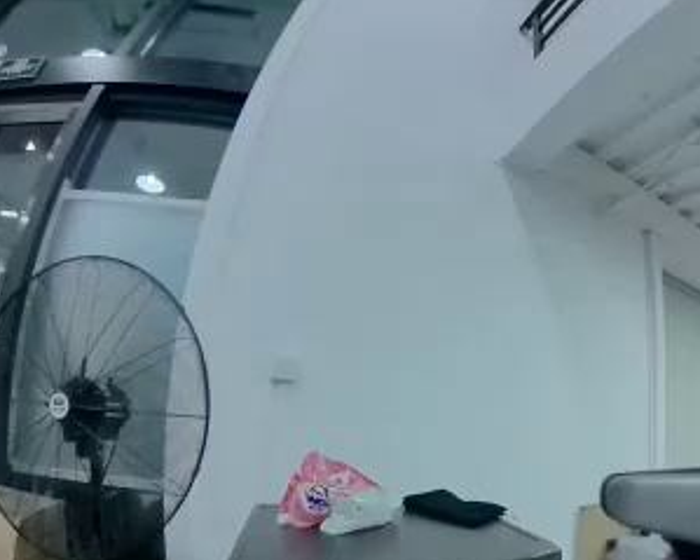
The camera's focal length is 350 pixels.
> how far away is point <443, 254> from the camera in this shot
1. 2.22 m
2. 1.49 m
2. 1.49 m
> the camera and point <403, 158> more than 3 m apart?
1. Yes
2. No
2. No
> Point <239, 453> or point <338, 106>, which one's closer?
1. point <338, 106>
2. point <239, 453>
2. point <239, 453>
